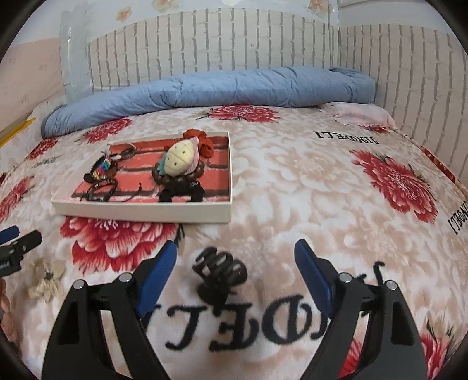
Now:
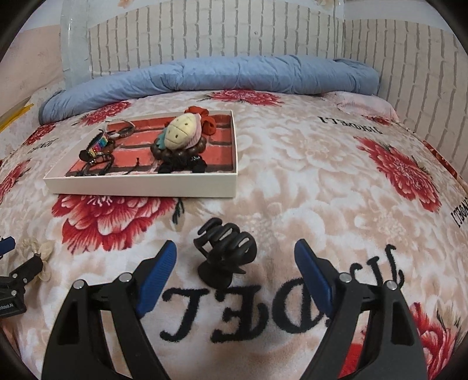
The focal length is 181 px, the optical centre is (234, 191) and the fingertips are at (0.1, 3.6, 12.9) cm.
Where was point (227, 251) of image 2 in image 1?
[222, 274]
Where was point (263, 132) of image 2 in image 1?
[259, 153]
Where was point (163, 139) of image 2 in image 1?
[163, 166]
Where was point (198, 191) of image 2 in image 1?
[197, 217]
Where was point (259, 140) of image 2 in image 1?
[254, 162]
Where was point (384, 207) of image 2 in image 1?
[375, 224]
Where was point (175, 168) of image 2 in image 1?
[175, 194]
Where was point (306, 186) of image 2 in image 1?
[298, 209]
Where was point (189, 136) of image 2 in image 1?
[187, 164]
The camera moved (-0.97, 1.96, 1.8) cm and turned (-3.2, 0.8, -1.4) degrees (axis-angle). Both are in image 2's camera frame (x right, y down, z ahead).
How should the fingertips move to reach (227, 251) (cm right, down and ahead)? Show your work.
In image 1: (222, 274)
Lens distortion: too large to triangulate
Depth ≈ 11.8 cm
Right of the camera = (x − centre x) × depth ÷ focal length = (227 − 234) × 11.8 ÷ 181 = -0.5 cm
Down from the camera = (y − centre y) × depth ÷ focal length = (251 − 191) × 11.8 ÷ 181 = 3.9 cm
Offset = (right, down, depth) − fingertips = (-0.5, 3.9, 11.8) − (0.1, 3.6, 12.9) = (-0.6, 0.3, -1.1) cm
Between the fingers? yes
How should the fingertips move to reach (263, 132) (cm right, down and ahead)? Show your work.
In image 1: (259, 153)
Lens distortion: too large to triangulate
Depth ≈ 33.8 cm
Right of the camera ≈ 5.6 cm
Down from the camera ≈ -11.6 cm
Offset = (right, down, depth) − fingertips = (5.6, -11.6, 33.8) − (0.1, 3.6, 12.9) = (5.5, -15.2, 20.9) cm
Between the fingers? no
